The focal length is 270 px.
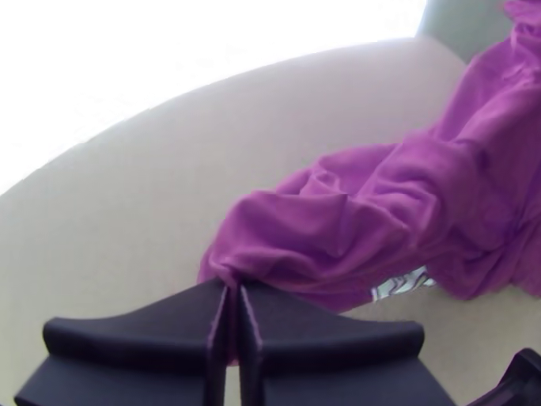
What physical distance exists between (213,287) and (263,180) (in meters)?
0.217

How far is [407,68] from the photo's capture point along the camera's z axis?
455 mm

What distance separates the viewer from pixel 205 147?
0.314 m

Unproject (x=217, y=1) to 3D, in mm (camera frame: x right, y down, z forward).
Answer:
(-81, -364, 388)

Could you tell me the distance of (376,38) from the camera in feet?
1.698

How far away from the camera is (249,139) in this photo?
324 mm

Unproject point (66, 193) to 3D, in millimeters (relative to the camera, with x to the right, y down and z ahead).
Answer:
(-250, -14, 270)

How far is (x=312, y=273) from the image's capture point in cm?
10.8

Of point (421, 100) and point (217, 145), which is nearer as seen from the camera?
point (217, 145)

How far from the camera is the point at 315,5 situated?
1.511 ft

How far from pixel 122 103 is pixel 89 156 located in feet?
0.358

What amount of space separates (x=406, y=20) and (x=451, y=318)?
92.5 cm

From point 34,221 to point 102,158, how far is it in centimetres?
12.5

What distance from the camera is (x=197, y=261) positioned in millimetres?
247

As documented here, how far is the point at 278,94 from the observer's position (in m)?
0.371

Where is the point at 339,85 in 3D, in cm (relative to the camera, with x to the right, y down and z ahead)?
(11.4, -18.3, 39.5)

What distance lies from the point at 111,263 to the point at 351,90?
0.405 m

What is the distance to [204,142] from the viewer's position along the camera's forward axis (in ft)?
1.045

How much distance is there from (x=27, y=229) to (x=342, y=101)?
46.8 centimetres

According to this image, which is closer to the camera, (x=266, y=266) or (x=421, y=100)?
(x=266, y=266)

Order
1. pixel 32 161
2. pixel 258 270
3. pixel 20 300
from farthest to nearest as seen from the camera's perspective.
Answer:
pixel 32 161 → pixel 20 300 → pixel 258 270

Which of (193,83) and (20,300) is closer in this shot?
(20,300)

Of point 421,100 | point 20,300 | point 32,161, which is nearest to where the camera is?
point 20,300
